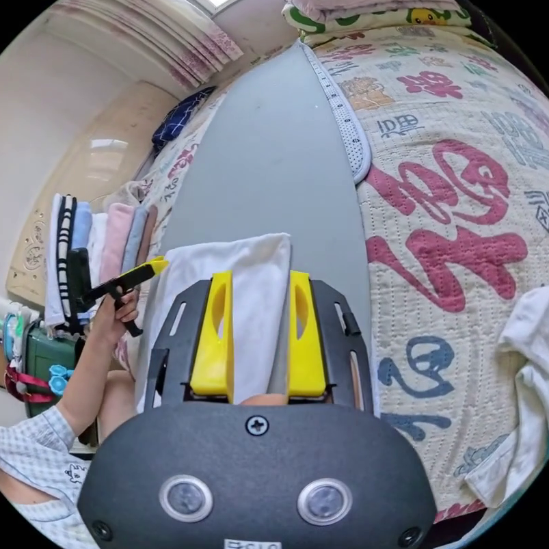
- the surface at (x=329, y=225) depth estimate (meters): 0.250
- the surface at (x=386, y=163) z distance from camera (meters): 0.246
- distance camera to the surface at (x=271, y=328) (meters): 0.235
- distance from camera to the surface at (x=342, y=128) (meters): 0.299
- sensor-to-surface at (x=281, y=115) distance (meters): 0.412
- the surface at (x=271, y=328)–the surface at (x=329, y=225) distance (meters): 0.154
